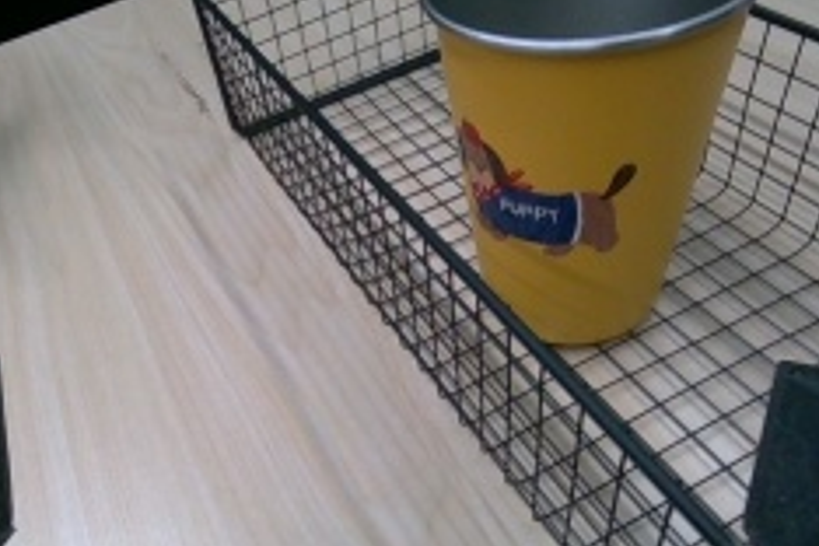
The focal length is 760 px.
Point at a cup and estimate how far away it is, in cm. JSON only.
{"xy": [589, 113], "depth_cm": 18.2}
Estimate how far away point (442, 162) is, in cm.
34.4
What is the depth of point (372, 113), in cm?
38.3
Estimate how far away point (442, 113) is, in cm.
37.3
